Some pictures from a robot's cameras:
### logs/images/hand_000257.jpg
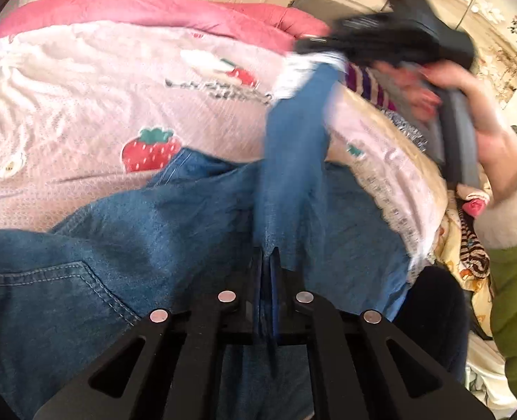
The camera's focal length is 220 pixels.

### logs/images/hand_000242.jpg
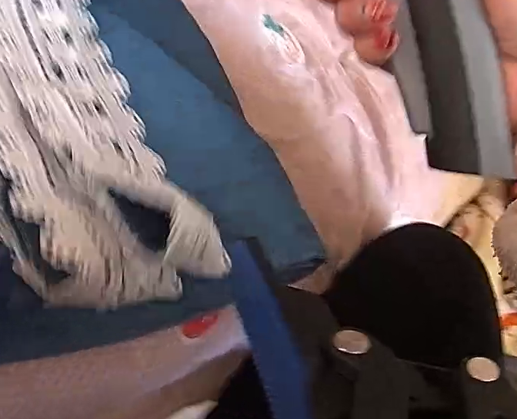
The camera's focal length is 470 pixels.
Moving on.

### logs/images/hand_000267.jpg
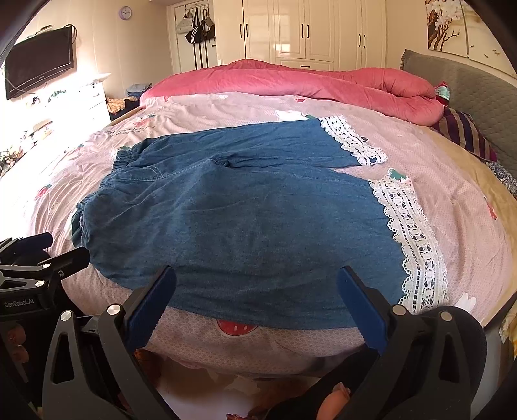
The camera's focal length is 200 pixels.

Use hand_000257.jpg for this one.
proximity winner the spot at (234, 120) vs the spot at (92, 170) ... The spot at (92, 170)
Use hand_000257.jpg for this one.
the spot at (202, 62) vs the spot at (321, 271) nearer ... The spot at (321, 271)
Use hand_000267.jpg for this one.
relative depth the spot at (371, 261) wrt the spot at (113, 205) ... -0.065 m
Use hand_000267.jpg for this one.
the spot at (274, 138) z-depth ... 0.362 m
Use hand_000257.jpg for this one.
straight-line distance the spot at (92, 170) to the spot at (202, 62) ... 0.309 m
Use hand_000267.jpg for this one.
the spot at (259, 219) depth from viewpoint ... 0.208 m
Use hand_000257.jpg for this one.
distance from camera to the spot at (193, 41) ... 0.382 m
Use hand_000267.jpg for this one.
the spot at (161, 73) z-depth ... 2.318 m
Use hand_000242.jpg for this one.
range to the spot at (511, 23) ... 0.141 m
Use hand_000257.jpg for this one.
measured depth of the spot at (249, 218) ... 0.146 m
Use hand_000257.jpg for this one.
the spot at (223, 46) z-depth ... 0.434 m
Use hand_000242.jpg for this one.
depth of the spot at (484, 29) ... 0.144 m
